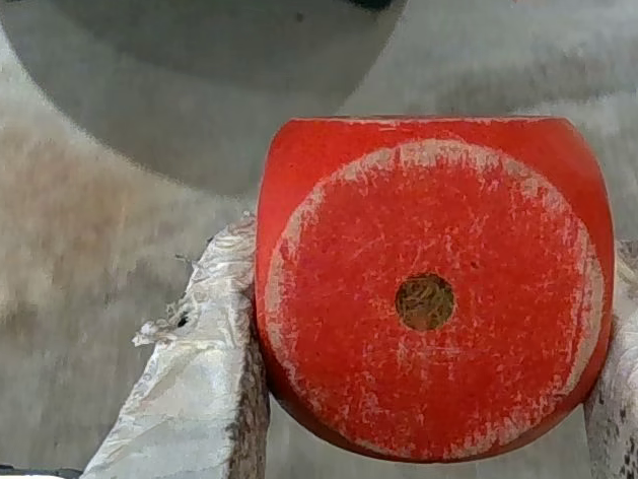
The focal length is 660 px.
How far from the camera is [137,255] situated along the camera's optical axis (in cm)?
75.7

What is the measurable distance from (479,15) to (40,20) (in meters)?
0.584

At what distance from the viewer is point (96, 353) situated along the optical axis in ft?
2.346

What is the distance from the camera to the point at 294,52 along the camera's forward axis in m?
0.847

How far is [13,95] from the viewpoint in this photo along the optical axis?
2.867ft

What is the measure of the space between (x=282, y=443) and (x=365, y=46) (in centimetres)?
49.6

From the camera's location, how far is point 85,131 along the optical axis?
83.6cm

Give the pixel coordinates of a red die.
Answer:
(433, 287)

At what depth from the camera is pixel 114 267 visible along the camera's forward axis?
0.755 meters

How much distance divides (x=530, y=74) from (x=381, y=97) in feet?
0.603

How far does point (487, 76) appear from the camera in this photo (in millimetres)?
797

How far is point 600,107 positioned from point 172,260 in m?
0.530

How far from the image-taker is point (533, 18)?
824 mm

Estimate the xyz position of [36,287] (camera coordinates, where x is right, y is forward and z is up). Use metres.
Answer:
(-0.318, 0.757, -0.056)

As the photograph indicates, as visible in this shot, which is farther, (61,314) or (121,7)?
(121,7)

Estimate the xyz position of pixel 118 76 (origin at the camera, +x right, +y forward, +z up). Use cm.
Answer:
(-25.4, 86.6, 20.6)
